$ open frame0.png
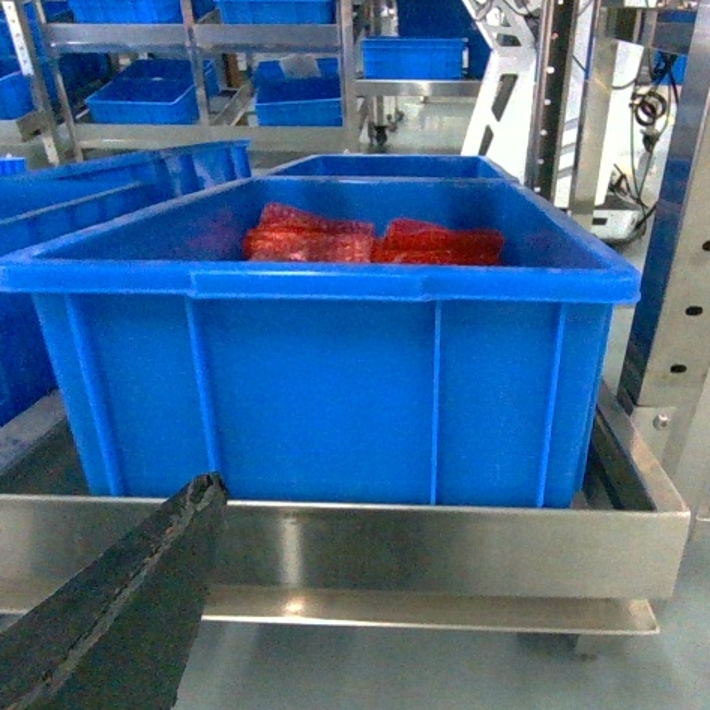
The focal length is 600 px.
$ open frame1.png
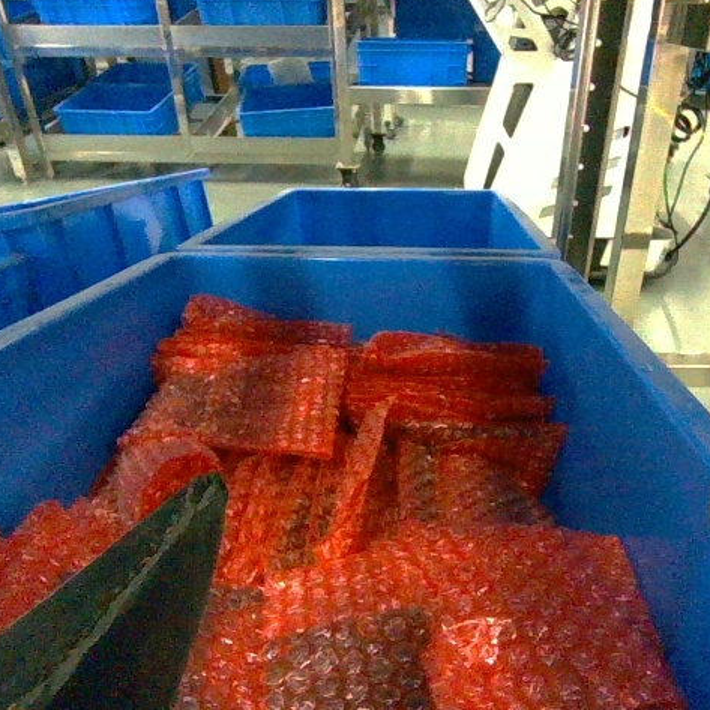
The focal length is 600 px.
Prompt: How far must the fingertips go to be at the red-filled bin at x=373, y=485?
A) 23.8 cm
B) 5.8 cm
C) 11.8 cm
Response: A) 23.8 cm

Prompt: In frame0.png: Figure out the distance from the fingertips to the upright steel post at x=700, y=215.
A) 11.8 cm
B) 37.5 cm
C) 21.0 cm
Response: B) 37.5 cm

